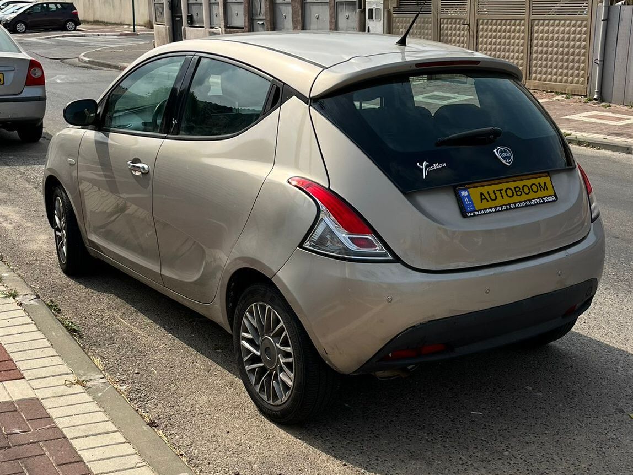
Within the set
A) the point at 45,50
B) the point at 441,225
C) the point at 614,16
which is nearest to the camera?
the point at 441,225

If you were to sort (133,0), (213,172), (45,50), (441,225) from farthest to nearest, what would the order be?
(133,0) > (45,50) > (213,172) > (441,225)

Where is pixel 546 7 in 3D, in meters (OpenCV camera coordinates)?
(4.37, -4.36, 16.03)

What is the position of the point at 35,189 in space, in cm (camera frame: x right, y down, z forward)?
(-301, -51, 904)

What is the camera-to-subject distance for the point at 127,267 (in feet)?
16.7

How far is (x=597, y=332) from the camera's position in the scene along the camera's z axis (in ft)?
16.0

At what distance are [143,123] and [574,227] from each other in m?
2.49

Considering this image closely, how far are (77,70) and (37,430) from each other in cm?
2184

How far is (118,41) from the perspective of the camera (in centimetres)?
3722

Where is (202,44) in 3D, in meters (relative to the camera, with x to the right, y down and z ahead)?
(-0.62, -1.05, 4.58)

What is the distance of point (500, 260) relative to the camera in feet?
11.8

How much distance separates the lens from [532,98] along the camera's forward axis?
4199mm

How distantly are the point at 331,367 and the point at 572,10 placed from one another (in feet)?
45.1

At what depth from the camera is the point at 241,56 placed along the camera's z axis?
4223 mm

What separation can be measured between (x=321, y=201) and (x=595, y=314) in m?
2.49

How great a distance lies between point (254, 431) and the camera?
3.84 metres

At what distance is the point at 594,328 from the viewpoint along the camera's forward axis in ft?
16.2

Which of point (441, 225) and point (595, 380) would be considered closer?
point (441, 225)

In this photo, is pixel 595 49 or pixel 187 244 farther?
pixel 595 49

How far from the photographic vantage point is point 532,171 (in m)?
3.80

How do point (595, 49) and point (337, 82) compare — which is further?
point (595, 49)

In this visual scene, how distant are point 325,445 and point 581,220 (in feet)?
5.15

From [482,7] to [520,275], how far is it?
15039 mm
